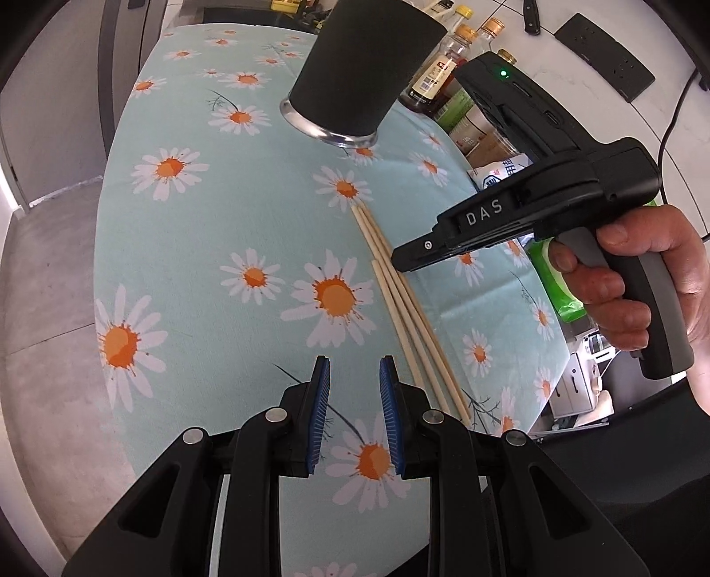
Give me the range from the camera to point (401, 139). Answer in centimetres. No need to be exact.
32 centimetres.
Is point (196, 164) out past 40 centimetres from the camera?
No.
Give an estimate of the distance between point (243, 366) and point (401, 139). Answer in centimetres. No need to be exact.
33 centimetres.
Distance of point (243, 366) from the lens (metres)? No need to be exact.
0.13 metres.
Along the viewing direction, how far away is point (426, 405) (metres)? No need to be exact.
0.08 metres.
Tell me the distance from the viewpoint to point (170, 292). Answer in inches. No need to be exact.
5 inches.
